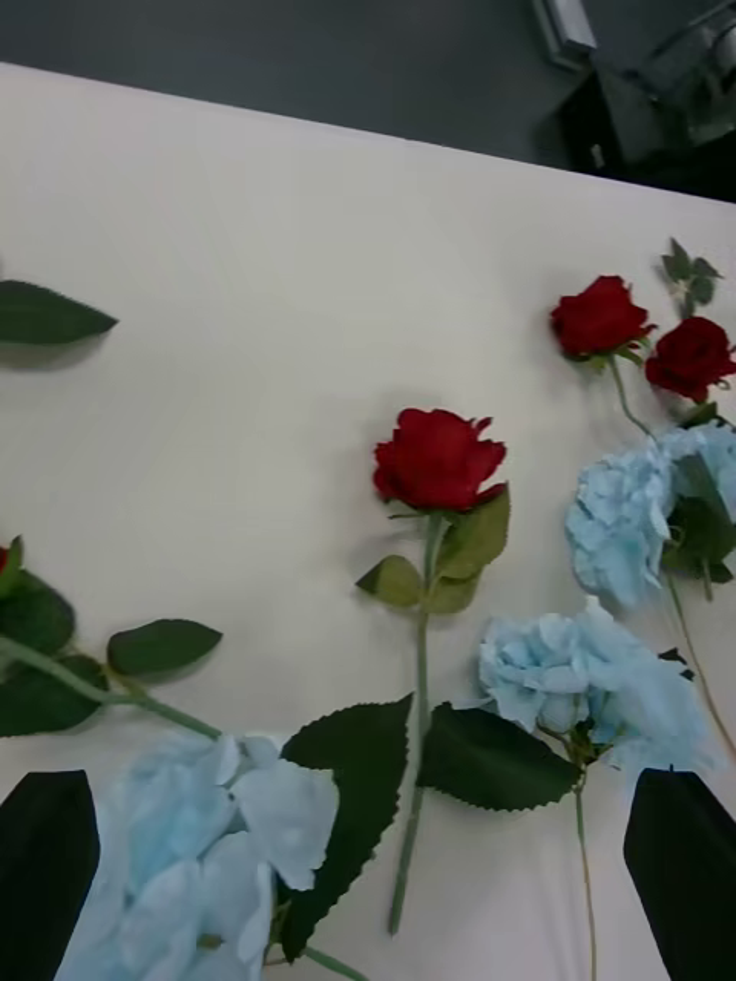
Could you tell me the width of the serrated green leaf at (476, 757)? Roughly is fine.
5 cm.
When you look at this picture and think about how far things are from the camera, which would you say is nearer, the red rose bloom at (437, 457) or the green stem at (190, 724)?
The green stem.
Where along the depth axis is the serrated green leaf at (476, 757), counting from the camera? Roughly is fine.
36 cm.
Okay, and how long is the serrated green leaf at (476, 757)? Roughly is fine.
9 cm.
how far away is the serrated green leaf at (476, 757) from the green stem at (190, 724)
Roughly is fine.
17 cm.
